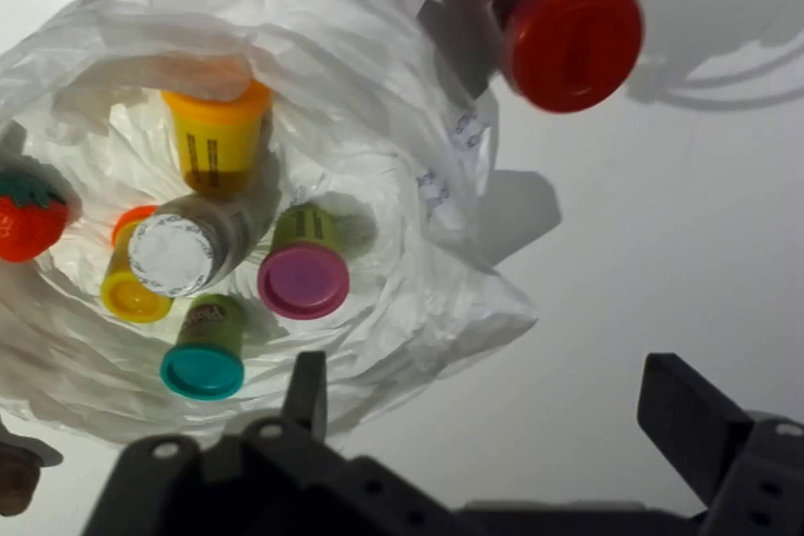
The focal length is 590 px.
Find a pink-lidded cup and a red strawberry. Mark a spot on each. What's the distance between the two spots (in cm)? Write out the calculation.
Pink-lidded cup: at (304, 280), depth: about 32.3 cm
Red strawberry: at (18, 221), depth: about 30.4 cm
Difference across the image: about 14.8 cm
Depth difference = 32.3 - 30.4 = 1.9 cm
Straight-line distance = sqrt(difference across the image^2 + depth difference^2) = sqrt(14.8^2 + 1.9^2) = 14.9 cm
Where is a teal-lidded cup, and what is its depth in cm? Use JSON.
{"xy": [202, 372], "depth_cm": 36.7}
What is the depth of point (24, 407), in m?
0.329
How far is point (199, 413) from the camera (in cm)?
40.1
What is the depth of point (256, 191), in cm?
32.9
